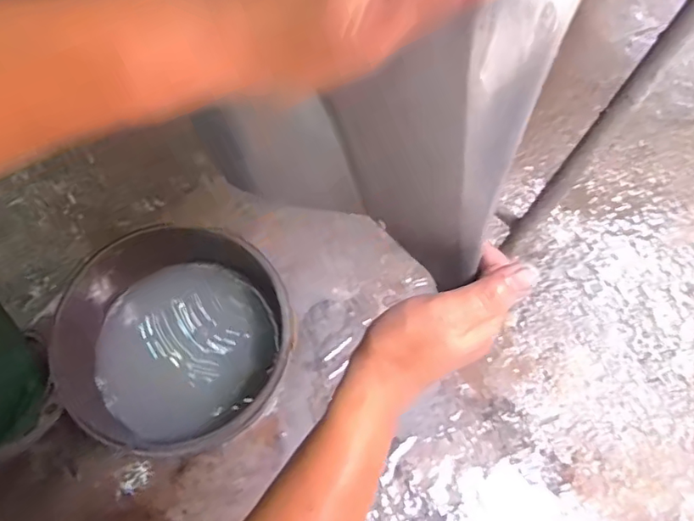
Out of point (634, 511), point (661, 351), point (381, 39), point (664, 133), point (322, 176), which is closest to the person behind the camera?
point (381, 39)

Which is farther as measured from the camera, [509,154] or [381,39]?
[509,154]

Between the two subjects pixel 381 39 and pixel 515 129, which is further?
pixel 515 129

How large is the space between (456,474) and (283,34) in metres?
0.650

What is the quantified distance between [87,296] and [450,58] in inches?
18.09

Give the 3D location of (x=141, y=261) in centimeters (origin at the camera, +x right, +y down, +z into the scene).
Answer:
(-22.4, 0.1, 61.2)

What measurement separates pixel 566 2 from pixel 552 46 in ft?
0.062

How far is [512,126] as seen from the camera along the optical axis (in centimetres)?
29.2

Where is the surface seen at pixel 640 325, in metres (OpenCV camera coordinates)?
(0.432, 0.095, 0.827)

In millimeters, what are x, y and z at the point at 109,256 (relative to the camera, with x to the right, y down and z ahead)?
(-243, -4, 576)

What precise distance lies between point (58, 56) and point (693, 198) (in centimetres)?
95.5

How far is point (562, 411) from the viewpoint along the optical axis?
771 millimetres

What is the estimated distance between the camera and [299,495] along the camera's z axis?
323mm

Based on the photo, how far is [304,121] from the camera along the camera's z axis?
381 mm

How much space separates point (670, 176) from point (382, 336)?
0.789 meters

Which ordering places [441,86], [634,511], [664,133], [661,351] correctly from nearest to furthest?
1. [441,86]
2. [634,511]
3. [661,351]
4. [664,133]

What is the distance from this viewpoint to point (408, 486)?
2.388ft

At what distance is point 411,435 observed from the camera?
753mm

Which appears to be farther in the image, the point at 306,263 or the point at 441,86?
the point at 306,263

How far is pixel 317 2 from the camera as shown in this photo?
0.230m

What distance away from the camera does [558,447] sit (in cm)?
75.9

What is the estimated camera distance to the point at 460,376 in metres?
0.786
